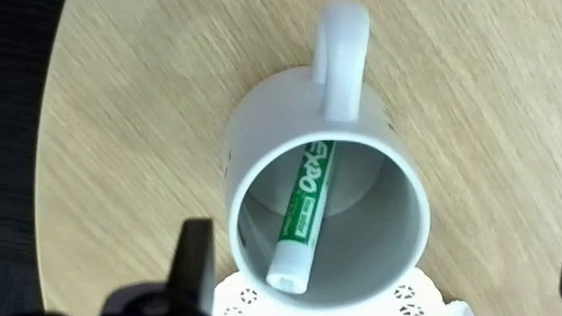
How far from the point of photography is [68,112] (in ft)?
1.185

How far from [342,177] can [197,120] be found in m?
0.088

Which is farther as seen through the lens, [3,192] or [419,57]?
[3,192]

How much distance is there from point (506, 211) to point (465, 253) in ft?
0.118

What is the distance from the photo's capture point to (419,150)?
0.378 metres

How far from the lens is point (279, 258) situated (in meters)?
0.286

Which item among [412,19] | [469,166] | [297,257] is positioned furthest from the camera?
[469,166]

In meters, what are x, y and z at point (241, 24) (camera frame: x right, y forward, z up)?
(-0.021, 0.349, 0.072)

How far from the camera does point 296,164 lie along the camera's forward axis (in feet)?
1.123

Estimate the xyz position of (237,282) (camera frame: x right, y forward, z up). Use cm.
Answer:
(-2.7, 39.6, -7.7)

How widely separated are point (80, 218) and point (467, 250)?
23.6cm

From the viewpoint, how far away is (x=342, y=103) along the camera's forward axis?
269mm

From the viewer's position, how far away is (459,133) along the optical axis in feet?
1.234

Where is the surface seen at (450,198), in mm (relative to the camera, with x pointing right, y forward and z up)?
(101, 390, -24)

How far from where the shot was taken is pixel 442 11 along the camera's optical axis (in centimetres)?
35.2

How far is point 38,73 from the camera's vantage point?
110.6 centimetres

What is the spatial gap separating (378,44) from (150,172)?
0.148 metres

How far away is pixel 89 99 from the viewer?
359mm

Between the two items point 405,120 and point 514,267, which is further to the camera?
point 514,267

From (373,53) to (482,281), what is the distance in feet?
0.536

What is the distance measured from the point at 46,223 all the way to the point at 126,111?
87mm

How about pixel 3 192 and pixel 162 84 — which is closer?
pixel 162 84

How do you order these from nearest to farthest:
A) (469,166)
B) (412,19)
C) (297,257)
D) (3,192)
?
1. (297,257)
2. (412,19)
3. (469,166)
4. (3,192)
